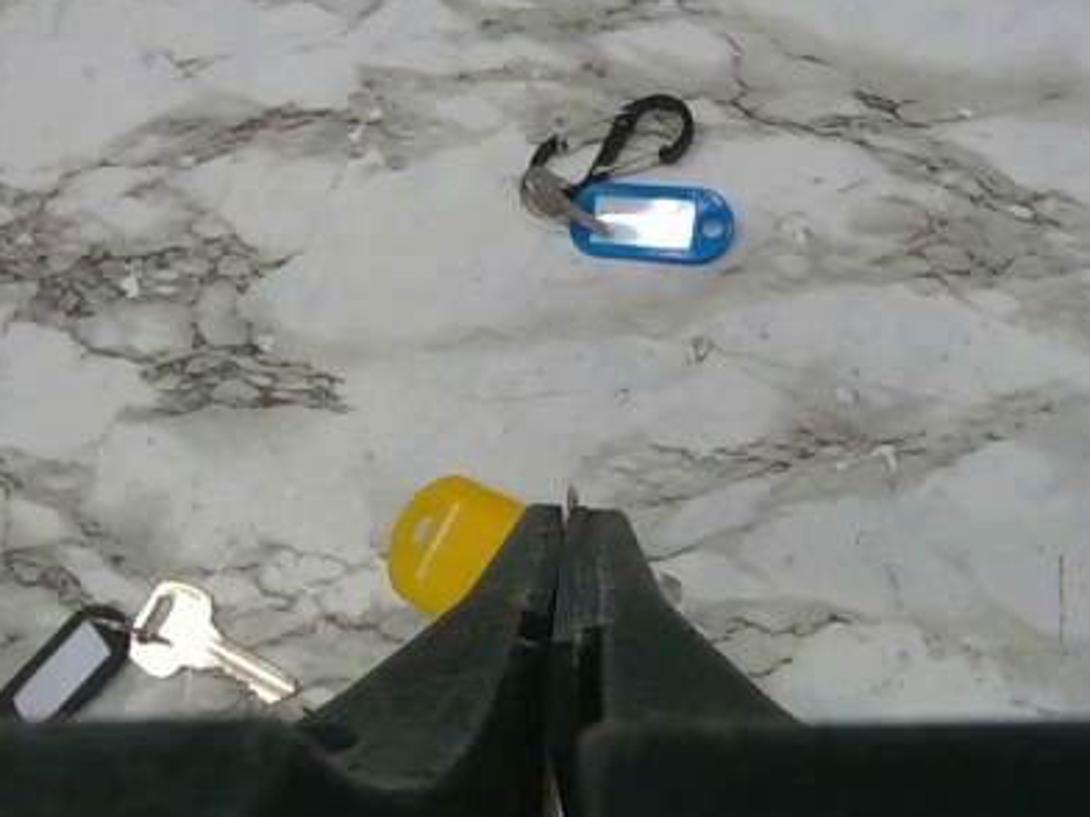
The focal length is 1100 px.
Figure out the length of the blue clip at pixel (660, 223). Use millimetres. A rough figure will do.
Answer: 40 millimetres
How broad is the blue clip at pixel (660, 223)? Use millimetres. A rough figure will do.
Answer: 23 millimetres
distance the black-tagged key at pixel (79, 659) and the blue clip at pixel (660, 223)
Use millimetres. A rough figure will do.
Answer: 201 millimetres
